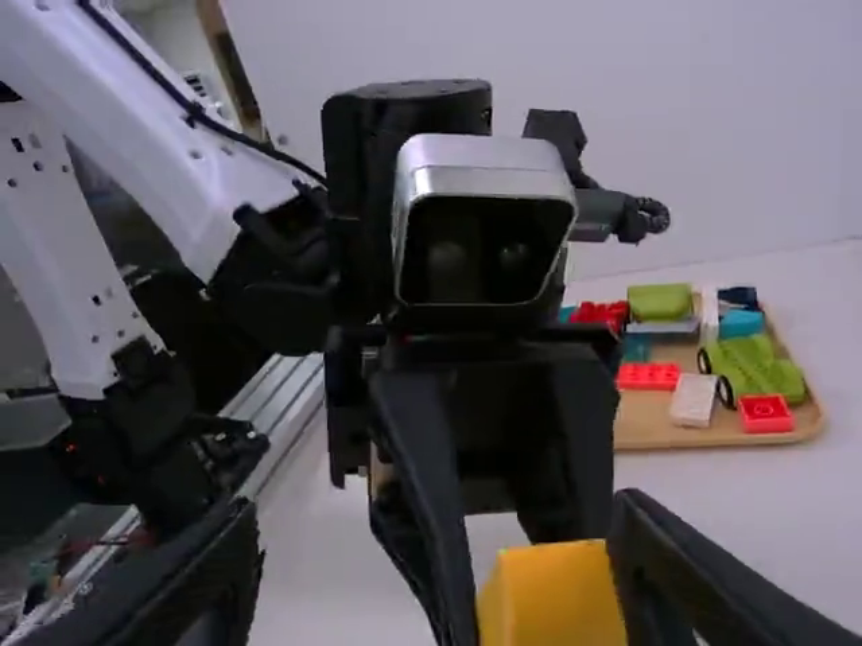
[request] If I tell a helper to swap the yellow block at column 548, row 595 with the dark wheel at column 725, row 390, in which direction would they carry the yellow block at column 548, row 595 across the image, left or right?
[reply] right
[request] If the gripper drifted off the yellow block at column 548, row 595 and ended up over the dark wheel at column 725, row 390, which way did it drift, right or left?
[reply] right
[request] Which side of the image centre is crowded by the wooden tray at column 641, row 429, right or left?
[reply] right
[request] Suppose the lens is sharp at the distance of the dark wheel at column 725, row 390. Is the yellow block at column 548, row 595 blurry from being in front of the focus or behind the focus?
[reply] in front of the focus
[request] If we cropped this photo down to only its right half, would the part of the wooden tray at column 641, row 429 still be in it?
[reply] yes
